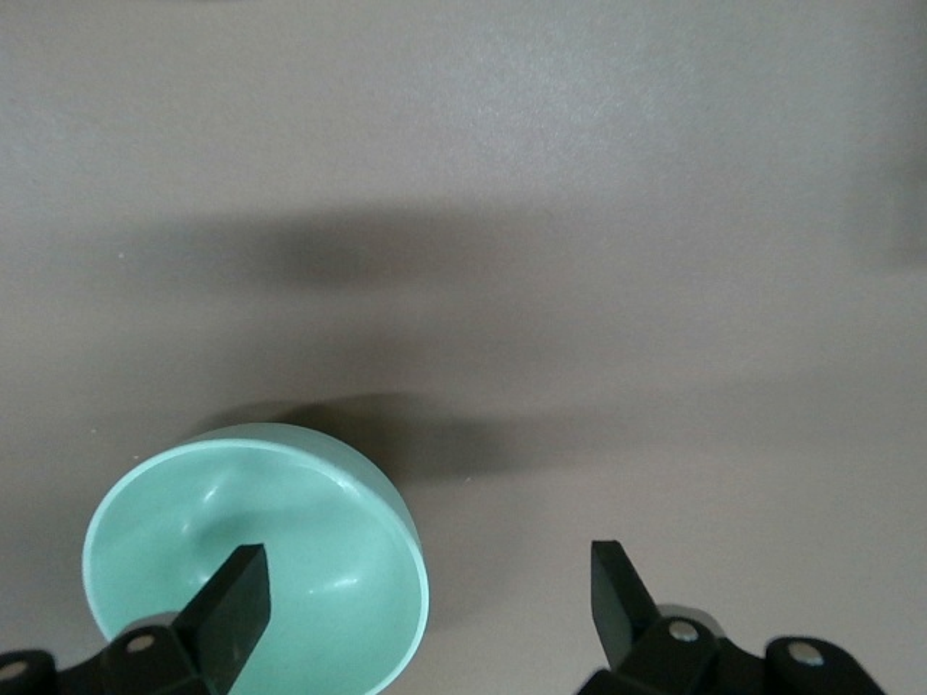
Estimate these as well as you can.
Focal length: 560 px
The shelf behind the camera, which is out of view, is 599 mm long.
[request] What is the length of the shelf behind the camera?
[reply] 599 mm
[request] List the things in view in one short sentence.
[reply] A mint green bowl and two black gripper fingers are in view on a plain grey surface.
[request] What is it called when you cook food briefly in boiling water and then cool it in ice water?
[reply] Blanching
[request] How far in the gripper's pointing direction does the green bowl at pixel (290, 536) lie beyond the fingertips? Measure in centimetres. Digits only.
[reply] 9.4
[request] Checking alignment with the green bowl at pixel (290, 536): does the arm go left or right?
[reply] left
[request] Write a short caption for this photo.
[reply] Mint bowl beside a gripper
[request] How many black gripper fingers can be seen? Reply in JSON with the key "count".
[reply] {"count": 2}
